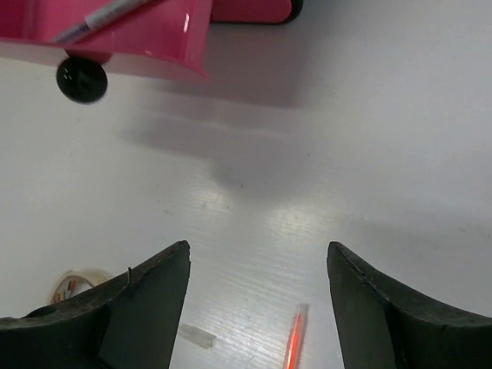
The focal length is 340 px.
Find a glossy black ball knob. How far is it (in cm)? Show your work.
Position in the image: (81, 77)
Edges: (74, 101), (88, 59)
Span in the image = sqrt((88 - 74)**2 + (101 - 59)**2) = 44 px
Real span ~ 2.9 cm
Distance from the camera = focal length * real span / span in the image = 340 * 2.9 / 44 = 22.4 cm
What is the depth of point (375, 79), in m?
0.293
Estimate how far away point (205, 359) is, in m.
0.282
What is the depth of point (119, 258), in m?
0.327
